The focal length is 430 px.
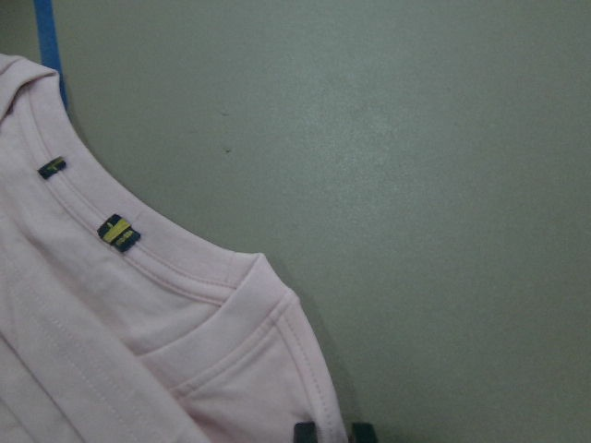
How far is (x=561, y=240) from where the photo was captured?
17.8 centimetres

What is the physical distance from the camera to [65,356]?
167 millimetres

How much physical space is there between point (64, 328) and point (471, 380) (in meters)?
0.160

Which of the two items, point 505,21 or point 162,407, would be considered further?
point 505,21

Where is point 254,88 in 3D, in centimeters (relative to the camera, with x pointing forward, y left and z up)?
(21.8, 2.2, 6.7)

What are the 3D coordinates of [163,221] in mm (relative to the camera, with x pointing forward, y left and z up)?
(189, 59, -1)

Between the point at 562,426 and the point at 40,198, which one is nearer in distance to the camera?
the point at 562,426

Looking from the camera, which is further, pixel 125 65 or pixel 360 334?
pixel 125 65

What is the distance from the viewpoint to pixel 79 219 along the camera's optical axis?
191 millimetres

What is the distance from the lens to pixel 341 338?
0.168 metres

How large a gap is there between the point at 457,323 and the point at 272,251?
0.080 meters

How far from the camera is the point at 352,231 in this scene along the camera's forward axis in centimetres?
18.5

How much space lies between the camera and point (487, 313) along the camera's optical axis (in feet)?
0.553

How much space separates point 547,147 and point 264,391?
16.4 cm

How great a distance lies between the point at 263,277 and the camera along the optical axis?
175 millimetres

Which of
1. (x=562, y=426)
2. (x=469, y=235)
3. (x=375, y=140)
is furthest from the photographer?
(x=375, y=140)

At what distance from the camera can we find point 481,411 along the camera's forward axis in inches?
6.10

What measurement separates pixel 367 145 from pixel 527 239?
8.0 cm

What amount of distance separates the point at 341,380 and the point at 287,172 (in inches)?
3.66

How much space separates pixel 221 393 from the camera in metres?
0.161

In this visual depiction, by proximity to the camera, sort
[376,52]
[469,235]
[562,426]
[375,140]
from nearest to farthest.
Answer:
[562,426] → [469,235] → [375,140] → [376,52]

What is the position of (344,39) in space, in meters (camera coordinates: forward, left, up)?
(0.227, -0.026, 0.096)

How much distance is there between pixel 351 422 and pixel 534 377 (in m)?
0.070
